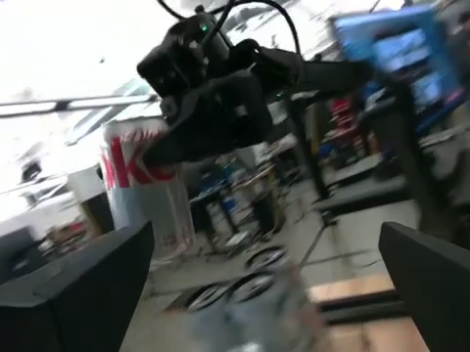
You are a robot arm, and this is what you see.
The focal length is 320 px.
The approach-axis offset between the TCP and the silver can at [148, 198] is 13.8 centimeters.
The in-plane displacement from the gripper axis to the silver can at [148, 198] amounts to 8.4 centimeters left and 4.7 centimeters down.
